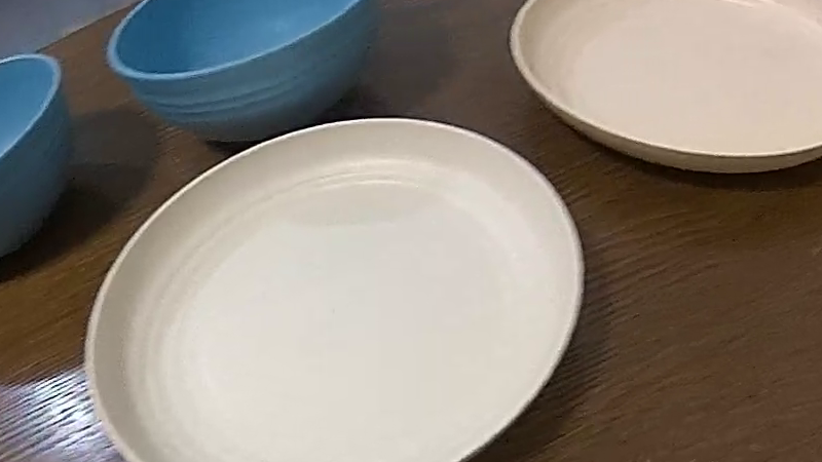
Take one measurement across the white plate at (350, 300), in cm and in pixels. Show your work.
True size ≈ 19.5 cm
Edge pixels: (94, 397), (576, 237)
Apparent size = √((576 − 94)² + (397 − 237)²) = 508 px
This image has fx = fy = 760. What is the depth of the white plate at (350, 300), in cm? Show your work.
Distance from the camera = focal length × true size ÷ apparent size = 760 × 19.5 ÷ 508 = 29.2 cm
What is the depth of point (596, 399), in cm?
26.2
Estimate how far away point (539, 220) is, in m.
0.292
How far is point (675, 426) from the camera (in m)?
0.247
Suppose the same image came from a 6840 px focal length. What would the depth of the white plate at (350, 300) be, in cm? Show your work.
Distance from the camera = focal length × true size ÷ apparent size = 6840 × 19.5 ÷ 508 = 262.6 cm
